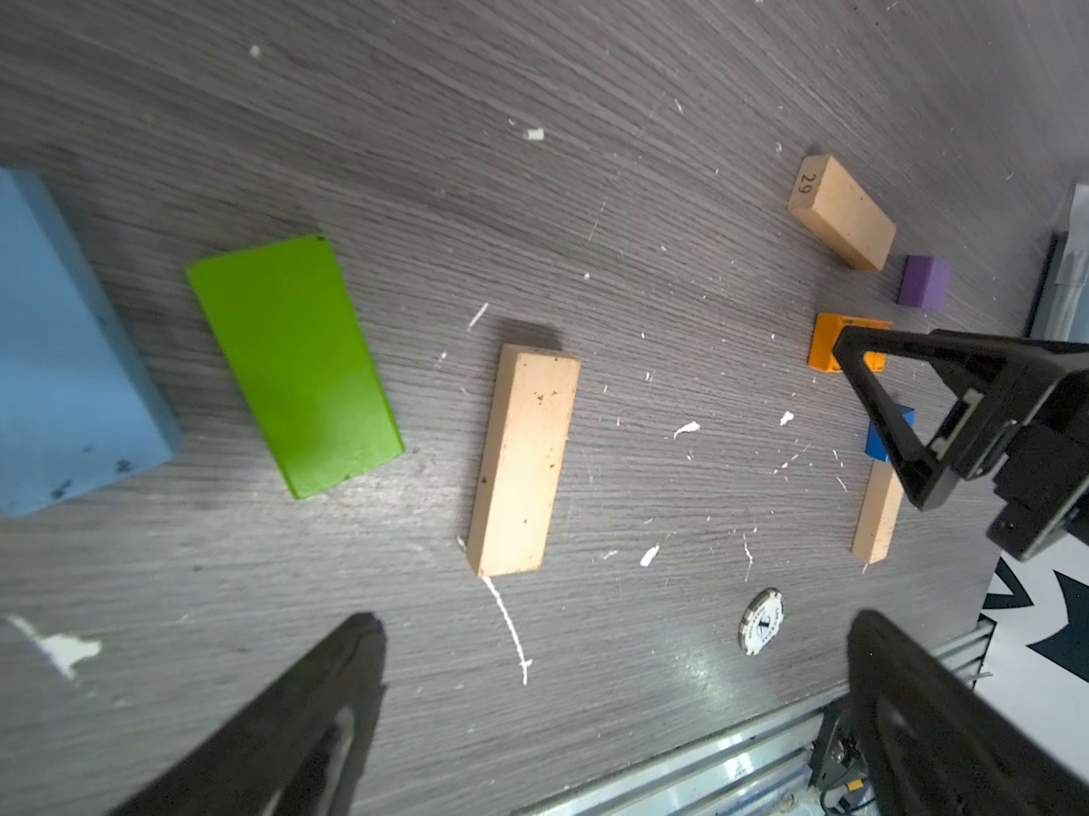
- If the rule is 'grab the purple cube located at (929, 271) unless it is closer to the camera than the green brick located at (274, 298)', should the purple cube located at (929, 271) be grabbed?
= yes
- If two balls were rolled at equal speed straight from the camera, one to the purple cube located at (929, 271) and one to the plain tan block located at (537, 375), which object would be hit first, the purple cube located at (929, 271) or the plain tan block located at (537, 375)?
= the plain tan block
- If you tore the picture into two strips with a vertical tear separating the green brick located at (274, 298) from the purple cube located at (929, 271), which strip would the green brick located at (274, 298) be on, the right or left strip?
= left
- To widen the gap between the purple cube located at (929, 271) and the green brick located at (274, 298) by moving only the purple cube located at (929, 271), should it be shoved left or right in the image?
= right
